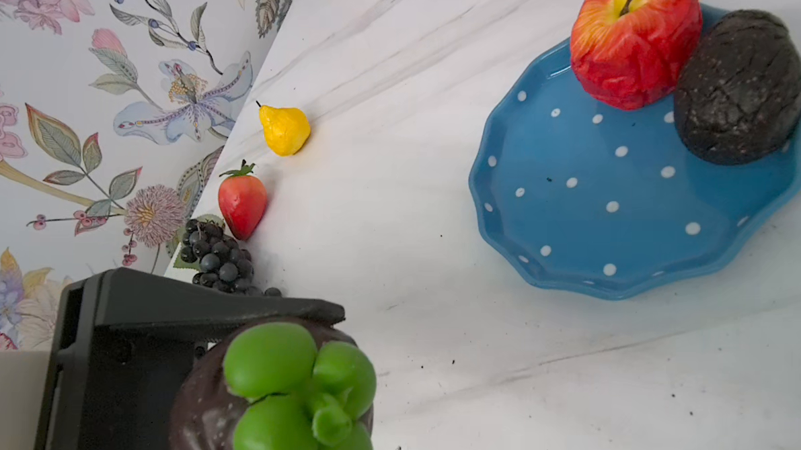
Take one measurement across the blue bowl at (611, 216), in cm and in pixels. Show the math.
True span ≈ 18.9 cm
Edges: (478, 154), (790, 197)
Span in pixels = √((790 − 478)² + (197 − 154)²) = 315 px
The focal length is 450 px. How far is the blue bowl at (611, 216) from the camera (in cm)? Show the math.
Depth = focal length × true span ÷ span in pixels = 450 × 18.9 ÷ 315 = 27.0 cm
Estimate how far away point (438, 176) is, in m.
0.40
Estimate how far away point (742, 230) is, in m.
0.23
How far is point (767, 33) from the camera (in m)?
0.22
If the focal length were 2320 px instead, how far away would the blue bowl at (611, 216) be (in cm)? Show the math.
Depth = focal length × true span ÷ span in pixels = 2320 × 18.9 ÷ 315 = 139.2 cm
